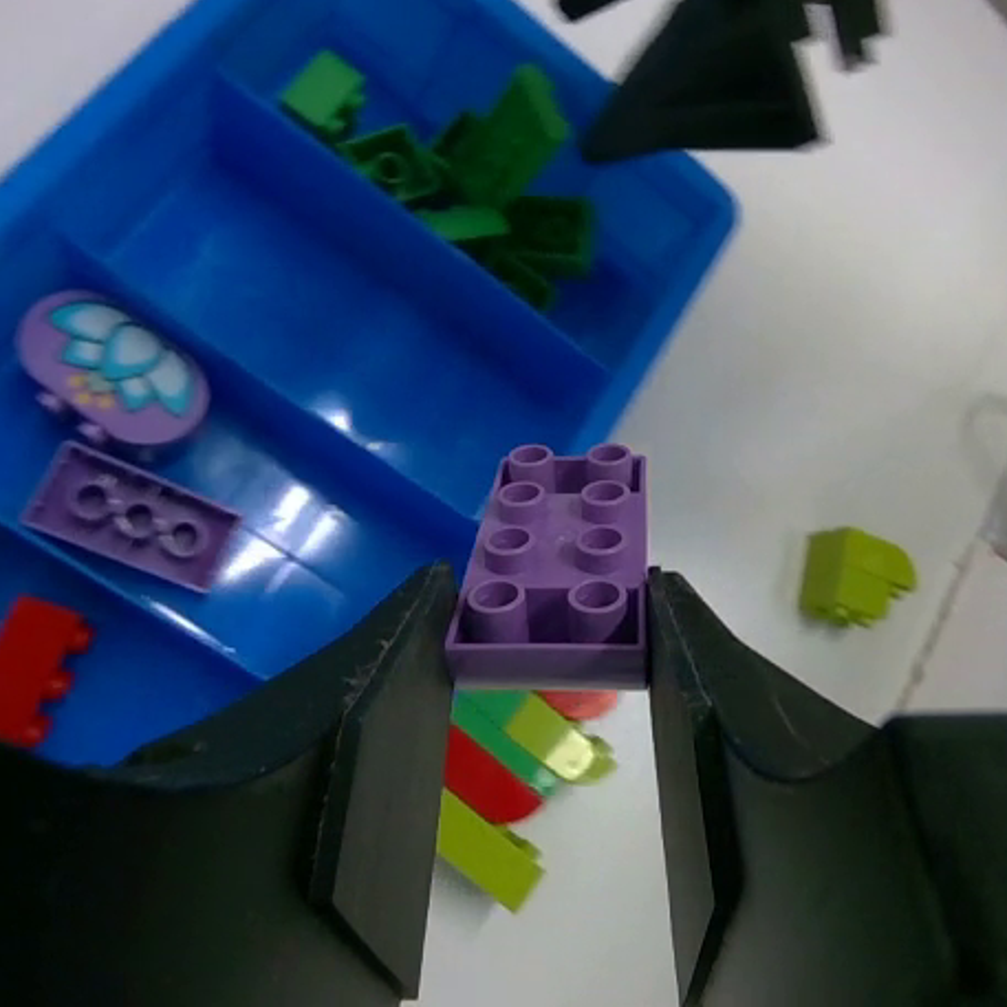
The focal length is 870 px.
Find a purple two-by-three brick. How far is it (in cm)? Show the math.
Pixel: (551, 562)
Endpoints: (468, 567), (646, 567)
Size in pixels = 646 − 468 = 178 px
Actual size ≈ 3.0 cm
Depth = focal length × actual size / size in pixels = 870 × 3.0 / 178 = 14.7 cm
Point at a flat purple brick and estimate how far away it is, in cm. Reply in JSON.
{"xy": [139, 516], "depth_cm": 30.4}
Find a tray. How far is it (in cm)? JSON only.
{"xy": [670, 203], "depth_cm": 36.5}
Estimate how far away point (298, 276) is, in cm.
35.7
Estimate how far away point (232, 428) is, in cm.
33.5
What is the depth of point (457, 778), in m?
0.322
